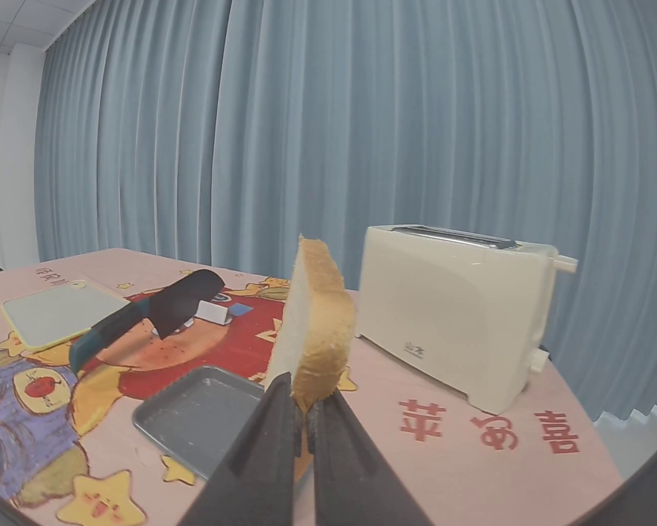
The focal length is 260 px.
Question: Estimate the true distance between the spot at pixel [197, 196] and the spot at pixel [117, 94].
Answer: 1.128 m

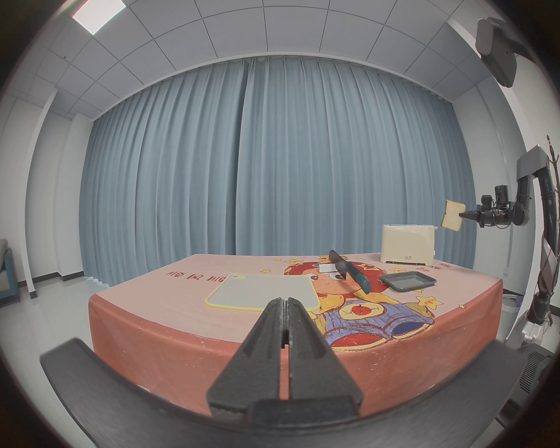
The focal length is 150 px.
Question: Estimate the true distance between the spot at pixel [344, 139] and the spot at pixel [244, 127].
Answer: 0.917 m

